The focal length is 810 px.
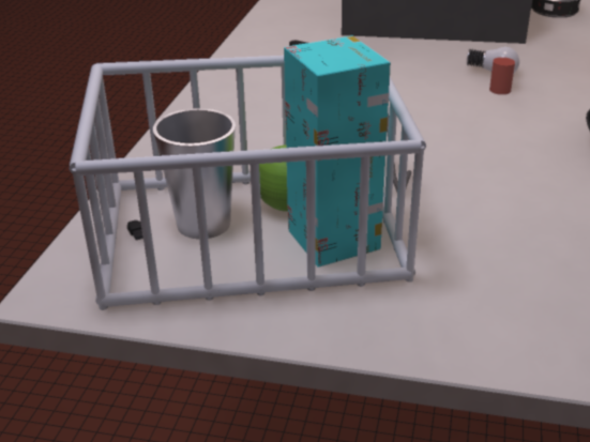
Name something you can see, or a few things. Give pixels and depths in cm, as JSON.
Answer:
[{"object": "cup", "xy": [213, 178], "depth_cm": 79.6}, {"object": "can", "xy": [556, 1], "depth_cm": 137.6}, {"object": "cylinder", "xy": [501, 75], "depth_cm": 111.2}]

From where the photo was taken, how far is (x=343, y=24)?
4.309 ft

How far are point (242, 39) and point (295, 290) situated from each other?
0.660 metres

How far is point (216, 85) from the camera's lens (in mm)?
1162

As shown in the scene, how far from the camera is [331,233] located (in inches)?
30.64

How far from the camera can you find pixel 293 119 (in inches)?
29.78

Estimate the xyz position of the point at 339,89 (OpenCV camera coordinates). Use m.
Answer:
(0.039, -0.114, 0.699)

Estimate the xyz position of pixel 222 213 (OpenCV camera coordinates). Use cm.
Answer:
(-7.4, -0.8, 83.0)

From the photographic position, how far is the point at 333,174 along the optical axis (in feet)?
2.438

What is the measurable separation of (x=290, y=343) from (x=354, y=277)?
98 mm

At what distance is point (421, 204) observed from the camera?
34.94 inches

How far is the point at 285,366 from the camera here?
2.257 ft

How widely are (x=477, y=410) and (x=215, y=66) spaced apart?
1.425 feet

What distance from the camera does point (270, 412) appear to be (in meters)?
1.694
